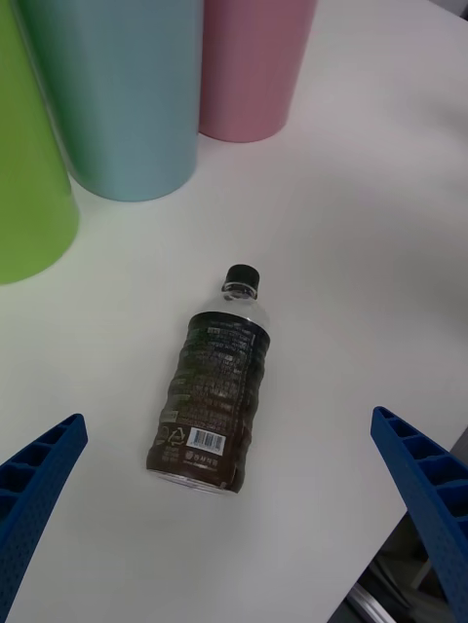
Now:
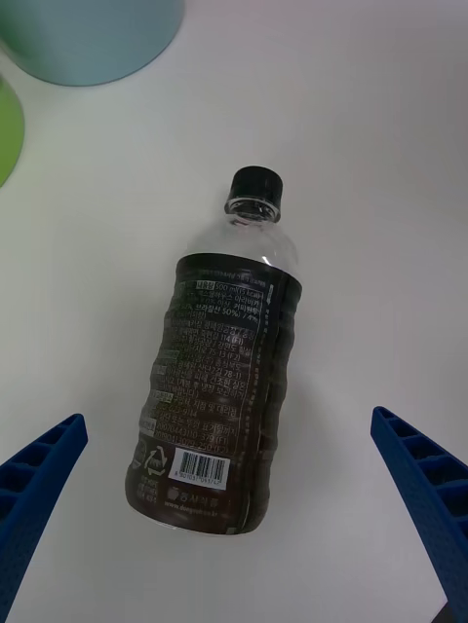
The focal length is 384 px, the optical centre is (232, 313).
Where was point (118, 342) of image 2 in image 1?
[138, 373]
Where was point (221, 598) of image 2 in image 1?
[206, 556]
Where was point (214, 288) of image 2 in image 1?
[219, 332]
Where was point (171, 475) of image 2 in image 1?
[187, 444]
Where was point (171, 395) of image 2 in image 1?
[188, 396]
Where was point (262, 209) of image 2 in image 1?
[246, 291]
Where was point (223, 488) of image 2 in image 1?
[221, 454]
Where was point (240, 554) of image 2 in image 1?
[221, 524]
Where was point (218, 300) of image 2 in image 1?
[222, 339]
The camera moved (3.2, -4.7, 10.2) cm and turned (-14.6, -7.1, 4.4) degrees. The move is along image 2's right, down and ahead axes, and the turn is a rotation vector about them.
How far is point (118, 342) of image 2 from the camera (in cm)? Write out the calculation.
Match in image 1: (138, 373)
Lens distortion: small
With the camera's turn undone = (138, 373) rotated by (14.6, 7.1, -4.4) degrees = (189, 279)
Disparity in x = 189 - 118 = 71 px
Pixels from centre = 189 - 232 = -43 px
Depth = (focal length * move right - pixels from centre * move ahead) / disparity = (384 * 3.2 - (-43) * 10.2) / 71 = (1228.8 - (-438.6)) / 71 = 1667.4 / 71 = 23.5 cm
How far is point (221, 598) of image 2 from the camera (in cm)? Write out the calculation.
Match in image 1: (206, 556)
Lens distortion: small
With the camera's turn undone = (206, 556) rotated by (14.6, 7.1, -4.4) degrees = (267, 435)
Disparity in y = 435 - 598 = -163 px
Pixels from centre = 435 - 313 = 122 px
Depth = (focal length * move down - pixels from centre * move ahead) / disparity = (384 * (-4.7) - 122 * 10.2) / (-163) = (-1804.8 - 1244.4) / (-163) = -3049.2 / (-163) = 18.7 cm
